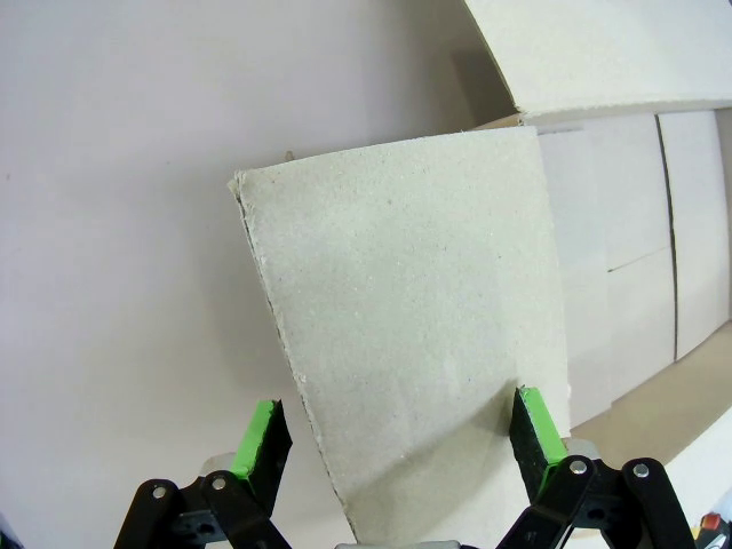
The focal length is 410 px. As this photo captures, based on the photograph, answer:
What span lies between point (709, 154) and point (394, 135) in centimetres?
34.7

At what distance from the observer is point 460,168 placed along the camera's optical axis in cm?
12.5

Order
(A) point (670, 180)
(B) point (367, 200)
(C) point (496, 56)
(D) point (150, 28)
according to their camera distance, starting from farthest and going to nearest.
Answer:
(A) point (670, 180), (D) point (150, 28), (C) point (496, 56), (B) point (367, 200)

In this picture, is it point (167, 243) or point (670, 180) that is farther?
point (670, 180)

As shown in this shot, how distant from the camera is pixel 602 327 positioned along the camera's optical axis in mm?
298

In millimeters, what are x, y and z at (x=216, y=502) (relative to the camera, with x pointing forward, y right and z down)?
(85, -36, 53)

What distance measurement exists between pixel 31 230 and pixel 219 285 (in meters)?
0.134

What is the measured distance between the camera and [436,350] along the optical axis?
12.7 cm

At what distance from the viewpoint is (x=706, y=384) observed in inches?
11.22

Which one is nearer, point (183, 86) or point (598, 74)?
point (598, 74)

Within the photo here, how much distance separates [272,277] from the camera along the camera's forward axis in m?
0.108

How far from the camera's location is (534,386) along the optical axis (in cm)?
14.7

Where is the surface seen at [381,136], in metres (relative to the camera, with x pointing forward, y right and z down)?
(0.241, 0.009, -0.087)

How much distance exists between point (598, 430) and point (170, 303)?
0.331 meters

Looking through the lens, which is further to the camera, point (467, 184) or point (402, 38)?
point (402, 38)

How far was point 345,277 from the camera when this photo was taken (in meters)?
0.114

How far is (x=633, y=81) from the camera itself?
17.3 cm

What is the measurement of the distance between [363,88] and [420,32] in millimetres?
57

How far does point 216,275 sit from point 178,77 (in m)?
0.122

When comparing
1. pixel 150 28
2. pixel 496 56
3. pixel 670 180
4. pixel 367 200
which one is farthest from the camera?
pixel 670 180

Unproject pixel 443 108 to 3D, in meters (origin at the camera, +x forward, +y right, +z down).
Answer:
(0.246, 0.049, -0.110)

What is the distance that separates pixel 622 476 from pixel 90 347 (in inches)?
10.93

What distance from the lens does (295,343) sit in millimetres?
112
